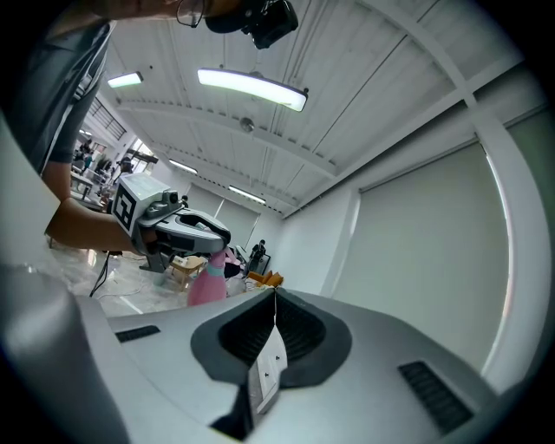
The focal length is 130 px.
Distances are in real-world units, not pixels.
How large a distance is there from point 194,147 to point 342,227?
145.75 inches

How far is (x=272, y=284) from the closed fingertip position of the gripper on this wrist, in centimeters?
275.4

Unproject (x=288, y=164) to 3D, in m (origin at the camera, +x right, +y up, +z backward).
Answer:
(0.186, 1.055, -2.298)

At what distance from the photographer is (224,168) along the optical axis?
3277mm

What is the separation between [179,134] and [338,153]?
11.334 ft

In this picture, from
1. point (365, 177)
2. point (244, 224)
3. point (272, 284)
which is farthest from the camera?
point (244, 224)

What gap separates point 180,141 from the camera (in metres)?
2.597

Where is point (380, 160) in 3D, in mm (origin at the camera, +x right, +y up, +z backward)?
(1190, 707, -1221)

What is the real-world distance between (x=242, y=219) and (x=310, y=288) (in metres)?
3.484

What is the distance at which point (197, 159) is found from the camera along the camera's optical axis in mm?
3191

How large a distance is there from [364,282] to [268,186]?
302.2 cm

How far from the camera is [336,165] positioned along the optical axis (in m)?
1.830

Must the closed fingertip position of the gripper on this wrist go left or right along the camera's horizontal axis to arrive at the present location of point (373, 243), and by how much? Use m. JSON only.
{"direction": "right", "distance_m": 0.984}

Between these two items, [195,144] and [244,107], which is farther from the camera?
[195,144]

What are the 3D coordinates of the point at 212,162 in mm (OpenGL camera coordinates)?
(-1799, 1621, -3213)

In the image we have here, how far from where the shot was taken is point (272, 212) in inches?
185.07

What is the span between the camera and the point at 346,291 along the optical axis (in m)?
1.213

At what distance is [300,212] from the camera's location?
3637mm

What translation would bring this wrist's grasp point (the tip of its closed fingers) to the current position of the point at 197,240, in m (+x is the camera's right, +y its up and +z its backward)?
(-0.096, 0.029, -0.043)

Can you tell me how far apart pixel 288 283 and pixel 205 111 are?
3.252 meters

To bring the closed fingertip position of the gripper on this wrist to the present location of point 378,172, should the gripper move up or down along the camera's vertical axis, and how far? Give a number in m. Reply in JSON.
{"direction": "up", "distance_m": 0.633}

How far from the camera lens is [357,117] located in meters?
1.029

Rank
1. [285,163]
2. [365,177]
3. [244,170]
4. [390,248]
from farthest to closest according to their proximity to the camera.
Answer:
[244,170]
[285,163]
[365,177]
[390,248]

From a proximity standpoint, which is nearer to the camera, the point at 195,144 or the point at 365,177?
the point at 365,177

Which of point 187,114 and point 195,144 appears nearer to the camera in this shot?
point 187,114

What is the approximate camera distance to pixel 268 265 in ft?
14.848

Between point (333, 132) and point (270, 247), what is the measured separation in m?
3.899
